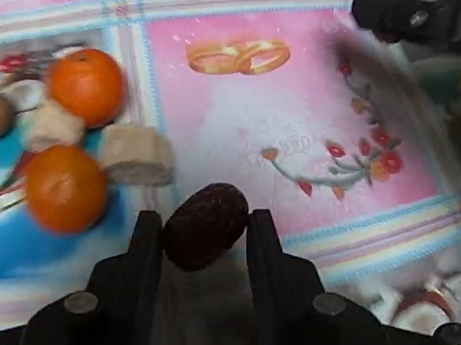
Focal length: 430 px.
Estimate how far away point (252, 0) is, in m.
0.24
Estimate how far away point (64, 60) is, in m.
0.17
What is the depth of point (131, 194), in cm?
16.9
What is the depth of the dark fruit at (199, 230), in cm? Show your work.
Physical size ≈ 2.8 cm
Edges: (170, 258), (241, 193)
Apparent size = sqrt((241 - 170)^2 + (258 - 193)^2) = 96 px
Distance from the camera = focal length * physical size / apparent size = 430 * 2.8 / 96 = 12.5 cm
